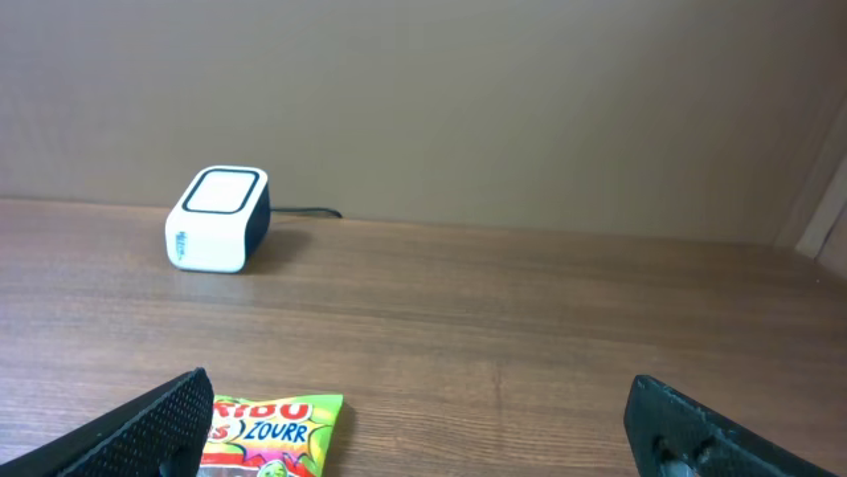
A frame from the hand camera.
Input: Are my fingertips within 20 centimeters of the small white box at pixel (219,219)? (yes/no)
Output: no
